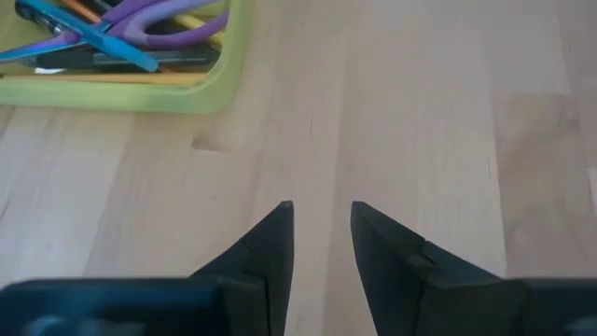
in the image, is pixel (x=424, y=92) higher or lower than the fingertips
In the image, pixel (x=424, y=92) appears higher than the fingertips.
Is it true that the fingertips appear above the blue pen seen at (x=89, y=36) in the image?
No.
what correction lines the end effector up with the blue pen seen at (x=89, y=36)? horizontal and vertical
Jog 6.0 inches left and 2.7 inches up.
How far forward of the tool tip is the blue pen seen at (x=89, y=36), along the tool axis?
It's 4.9 inches.
